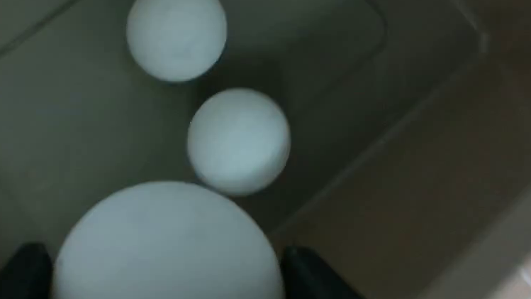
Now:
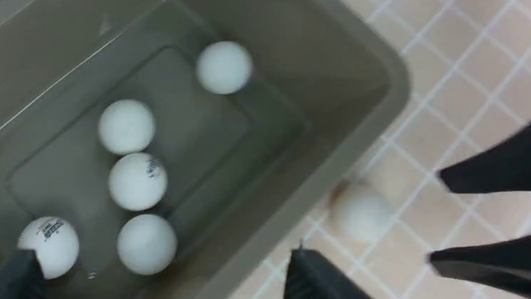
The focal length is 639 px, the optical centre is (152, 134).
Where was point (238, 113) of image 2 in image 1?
[366, 9]
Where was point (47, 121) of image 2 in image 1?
out of view
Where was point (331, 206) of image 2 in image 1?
hidden
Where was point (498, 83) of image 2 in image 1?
out of view
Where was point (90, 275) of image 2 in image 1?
hidden
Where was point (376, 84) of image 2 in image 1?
out of view
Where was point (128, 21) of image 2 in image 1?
out of view
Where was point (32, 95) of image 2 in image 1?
out of view
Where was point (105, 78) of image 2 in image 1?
out of view
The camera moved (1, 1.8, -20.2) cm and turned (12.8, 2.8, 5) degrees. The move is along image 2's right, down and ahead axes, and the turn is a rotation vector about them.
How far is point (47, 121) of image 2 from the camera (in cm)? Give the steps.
Same point in image 1: out of view, so can't triangulate
Estimated depth ≈ 47.2 cm
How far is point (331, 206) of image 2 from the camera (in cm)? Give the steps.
Same point in image 1: hidden, so can't triangulate
Estimated depth ≈ 47.7 cm
